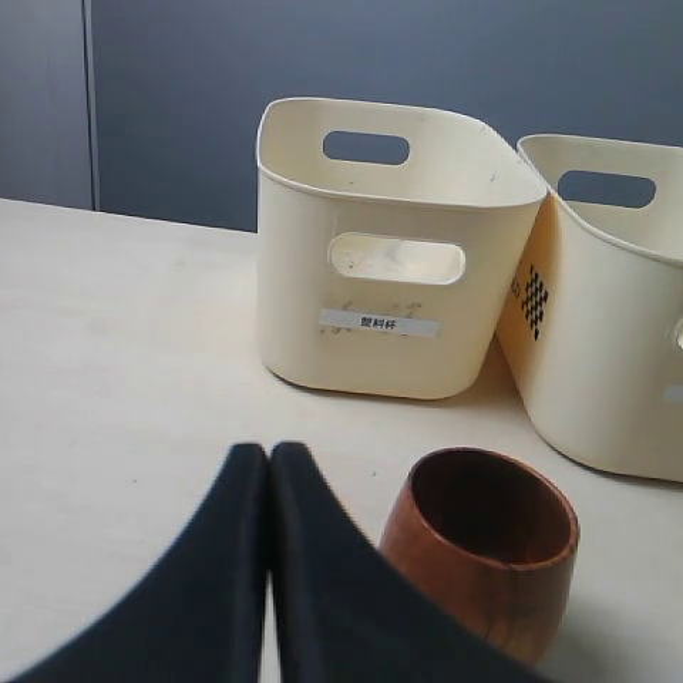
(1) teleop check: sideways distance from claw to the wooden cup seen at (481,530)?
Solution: right: 10.4cm
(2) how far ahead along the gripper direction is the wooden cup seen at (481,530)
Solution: 17.6cm
